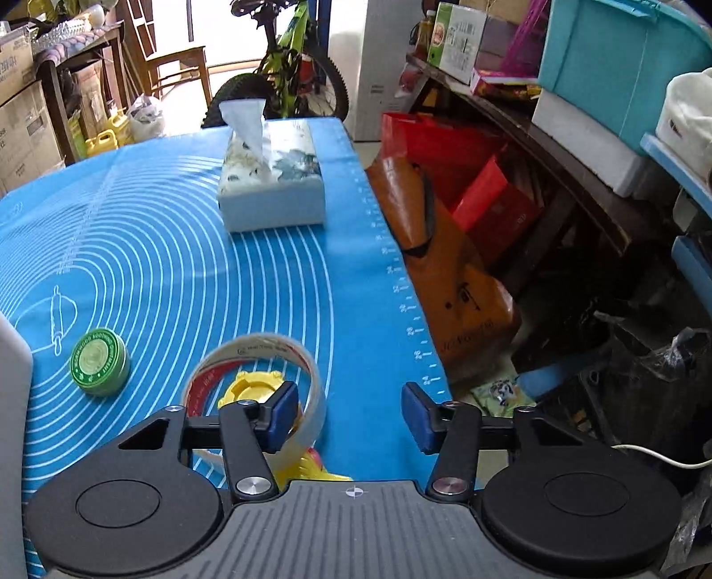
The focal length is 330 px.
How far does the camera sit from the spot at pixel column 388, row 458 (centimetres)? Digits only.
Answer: 18.2
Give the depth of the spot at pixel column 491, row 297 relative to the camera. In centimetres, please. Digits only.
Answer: 60.3
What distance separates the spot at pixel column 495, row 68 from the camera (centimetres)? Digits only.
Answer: 59.3
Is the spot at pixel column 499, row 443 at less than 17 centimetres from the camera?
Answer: Yes
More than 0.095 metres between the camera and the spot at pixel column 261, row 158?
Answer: Yes
